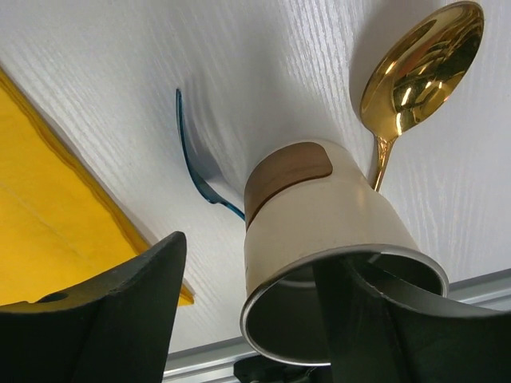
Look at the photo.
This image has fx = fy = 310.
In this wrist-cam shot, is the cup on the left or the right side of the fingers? To bring the tool in line with the cup, nudge it right.
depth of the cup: Measured from the camera, the cup is 4.5 in away.
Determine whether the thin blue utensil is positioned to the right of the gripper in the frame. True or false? False.
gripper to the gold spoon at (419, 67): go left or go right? Relative to the gripper, the gold spoon is on the right.
